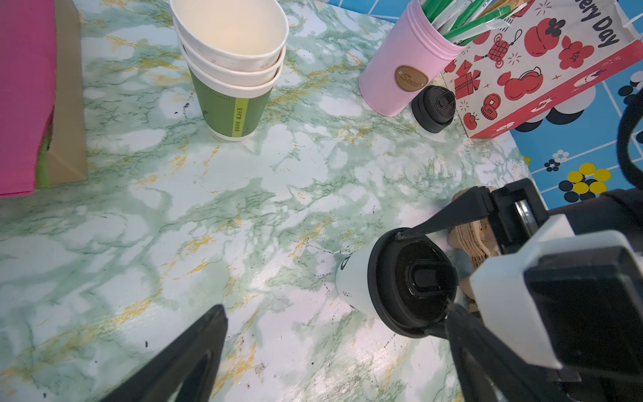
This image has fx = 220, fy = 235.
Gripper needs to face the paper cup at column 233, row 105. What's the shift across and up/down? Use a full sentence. Lining the jaws up with the paper cup at column 233, row 105 requires a translation of 9.6 centimetres to the left and 5.7 centimetres up.
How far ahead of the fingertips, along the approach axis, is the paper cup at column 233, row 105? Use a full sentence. The forward offset of the paper cup at column 233, row 105 from the gripper's fingertips along the gripper's axis is 16.9 centimetres.
